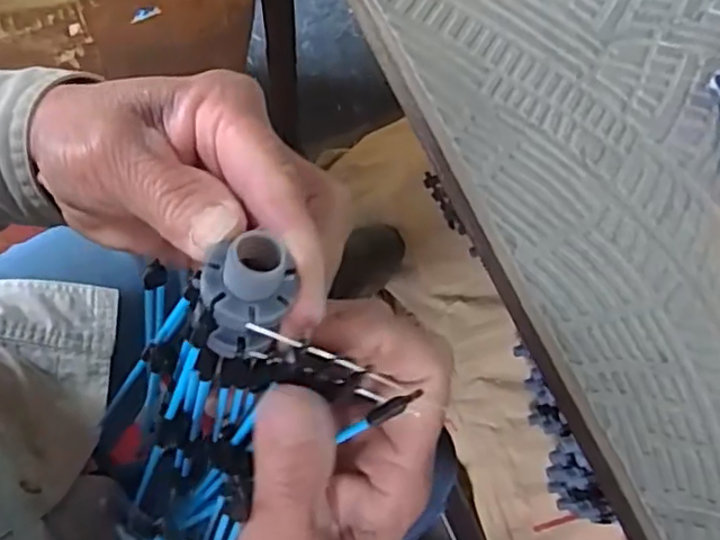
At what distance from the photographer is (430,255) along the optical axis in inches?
35.57

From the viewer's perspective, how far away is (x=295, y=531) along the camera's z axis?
193 millimetres

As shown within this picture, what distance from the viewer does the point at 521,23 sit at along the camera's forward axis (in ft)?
1.145

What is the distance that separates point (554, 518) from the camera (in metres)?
0.861

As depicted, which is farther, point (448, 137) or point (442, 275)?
point (442, 275)

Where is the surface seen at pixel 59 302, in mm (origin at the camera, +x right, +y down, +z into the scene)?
(-213, 23, 471)

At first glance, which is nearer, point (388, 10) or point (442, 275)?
point (388, 10)

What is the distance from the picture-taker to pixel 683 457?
0.303m

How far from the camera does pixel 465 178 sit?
1.077 feet

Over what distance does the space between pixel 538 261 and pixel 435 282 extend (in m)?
0.584

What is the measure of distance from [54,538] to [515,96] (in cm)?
32.2

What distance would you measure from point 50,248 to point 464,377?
21.78 inches

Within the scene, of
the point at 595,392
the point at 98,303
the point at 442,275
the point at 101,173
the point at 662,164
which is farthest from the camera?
the point at 442,275

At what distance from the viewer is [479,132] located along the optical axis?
1.088 feet

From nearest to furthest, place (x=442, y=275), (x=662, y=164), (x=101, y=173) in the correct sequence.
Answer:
1. (x=101, y=173)
2. (x=662, y=164)
3. (x=442, y=275)

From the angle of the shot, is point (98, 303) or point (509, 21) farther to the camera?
point (98, 303)

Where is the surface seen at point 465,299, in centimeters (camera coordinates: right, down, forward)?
(13.0, 3.8, 89.3)

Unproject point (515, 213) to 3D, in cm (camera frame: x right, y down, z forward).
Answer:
(7.0, -2.6, 32.4)

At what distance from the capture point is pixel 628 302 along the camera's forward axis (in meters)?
0.318

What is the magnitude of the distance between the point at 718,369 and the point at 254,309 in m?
0.231

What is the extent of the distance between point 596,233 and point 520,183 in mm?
40

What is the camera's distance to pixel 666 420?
0.306m

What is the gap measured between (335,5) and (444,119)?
96.0 cm
